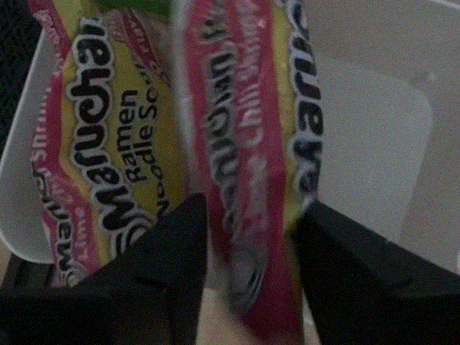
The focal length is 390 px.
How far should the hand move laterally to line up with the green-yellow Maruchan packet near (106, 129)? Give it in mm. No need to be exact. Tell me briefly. It's 47 millimeters left.
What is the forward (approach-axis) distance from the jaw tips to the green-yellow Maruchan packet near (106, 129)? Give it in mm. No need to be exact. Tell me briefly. Roughly 30 millimeters ahead of the tips.
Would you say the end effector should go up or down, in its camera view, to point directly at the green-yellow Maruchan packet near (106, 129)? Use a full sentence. Go up to aim at the green-yellow Maruchan packet near (106, 129).
